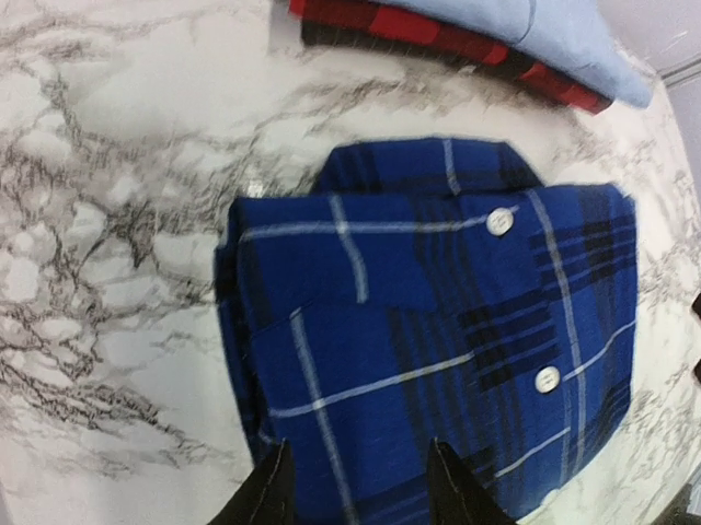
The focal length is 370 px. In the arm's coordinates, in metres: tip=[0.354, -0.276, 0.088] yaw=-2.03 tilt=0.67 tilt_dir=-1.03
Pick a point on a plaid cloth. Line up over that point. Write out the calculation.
Plaid cloth: at (388, 327)
Going straight down, the gripper lands at: (321, 426)
Offset right in the picture ≈ 0.029 m
Offset up in the picture ≈ 0.036 m
Picture right, in the arm's axes = (cos(yaw), sin(yaw)) = (cos(-2.03), sin(-2.03)) = (-0.443, -0.896)
Picture up, in the arm's axes = (-sin(yaw), cos(yaw)) = (0.896, -0.443)
Move = offset right * picture right + offset up * picture up = 0.029 * (-0.443, -0.896) + 0.036 * (0.896, -0.443) = (0.019, -0.042) m
New position = tip + move = (0.354, -0.276) + (0.019, -0.042) = (0.373, -0.318) m
Length of the move = sqrt(0.019^2 + (-0.042)^2) = 0.046 m
Already lined up (within 0.02 m)? 0.046 >= 0.02, so no
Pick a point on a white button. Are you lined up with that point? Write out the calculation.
White button: at (500, 221)
Going straight down, the gripper lands at: (321, 426)
Offset right in the picture ≈ 0.100 m
Offset up in the picture ≈ 0.087 m
Picture right, in the arm's axes = (cos(yaw), sin(yaw)) = (cos(-2.03), sin(-2.03)) = (-0.443, -0.896)
Picture up, in the arm's axes = (-sin(yaw), cos(yaw)) = (0.896, -0.443)
Move = offset right * picture right + offset up * picture up = 0.100 * (-0.443, -0.896) + 0.087 * (0.896, -0.443) = (0.034, -0.128) m
New position = tip + move = (0.354, -0.276) + (0.034, -0.128) = (0.388, -0.404) m
Length of the move = sqrt(0.034^2 + (-0.128)^2) = 0.132 m
Lined up (within 0.02 m)? 0.132 >= 0.02, so no
